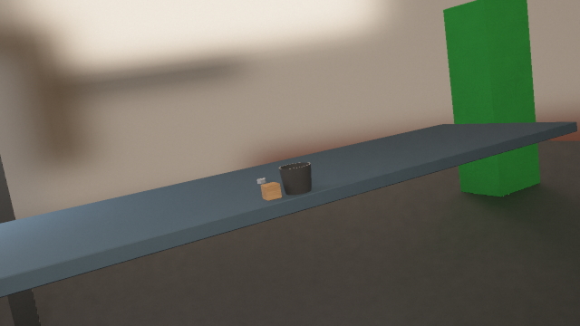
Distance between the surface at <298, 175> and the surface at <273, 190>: 2.4 inches
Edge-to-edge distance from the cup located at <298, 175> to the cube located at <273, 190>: 0.6 inches
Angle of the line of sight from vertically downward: 82°
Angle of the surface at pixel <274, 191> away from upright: 0°
